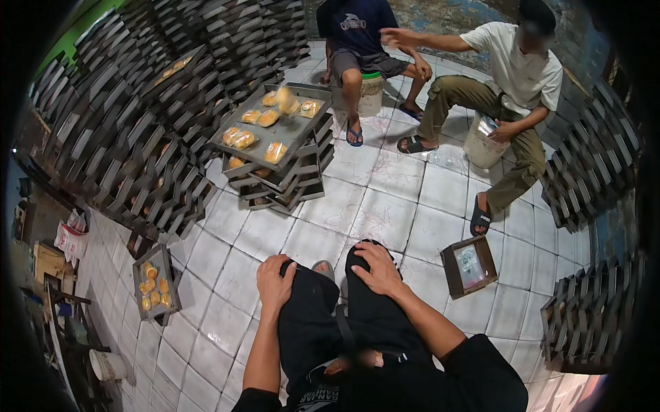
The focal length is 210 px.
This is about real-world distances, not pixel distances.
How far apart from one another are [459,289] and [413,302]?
0.50m

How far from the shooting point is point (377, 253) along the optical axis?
1.706 feet

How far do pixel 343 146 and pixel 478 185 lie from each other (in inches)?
36.09

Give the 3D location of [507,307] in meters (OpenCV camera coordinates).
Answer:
(0.928, 0.522, 0.708)

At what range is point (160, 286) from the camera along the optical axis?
3.217ft

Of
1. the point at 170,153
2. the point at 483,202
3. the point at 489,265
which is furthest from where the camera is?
the point at 483,202

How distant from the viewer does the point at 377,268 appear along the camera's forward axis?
480 millimetres

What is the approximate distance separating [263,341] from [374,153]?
1163 millimetres

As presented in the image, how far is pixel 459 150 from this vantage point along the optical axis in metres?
1.19

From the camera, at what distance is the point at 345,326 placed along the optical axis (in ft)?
1.53

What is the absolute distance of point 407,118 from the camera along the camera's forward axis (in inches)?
54.99

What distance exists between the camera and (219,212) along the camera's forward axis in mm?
1248

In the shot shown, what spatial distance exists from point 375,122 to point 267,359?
1450 mm

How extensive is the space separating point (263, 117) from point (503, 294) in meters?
1.51

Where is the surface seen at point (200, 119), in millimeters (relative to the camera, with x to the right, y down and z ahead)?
(-871, -591, 1146)

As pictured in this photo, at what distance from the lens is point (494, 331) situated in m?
0.67

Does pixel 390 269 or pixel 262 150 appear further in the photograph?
pixel 262 150

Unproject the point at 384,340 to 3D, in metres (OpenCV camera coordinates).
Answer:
(0.130, 0.312, 0.412)

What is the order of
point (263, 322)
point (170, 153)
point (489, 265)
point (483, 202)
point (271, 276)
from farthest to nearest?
point (483, 202) > point (170, 153) > point (489, 265) > point (271, 276) > point (263, 322)

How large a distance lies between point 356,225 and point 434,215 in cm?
43.2

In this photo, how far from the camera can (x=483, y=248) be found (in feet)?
2.65

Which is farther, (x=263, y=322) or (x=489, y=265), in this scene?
(x=489, y=265)

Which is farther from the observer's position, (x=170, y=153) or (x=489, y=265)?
(x=170, y=153)
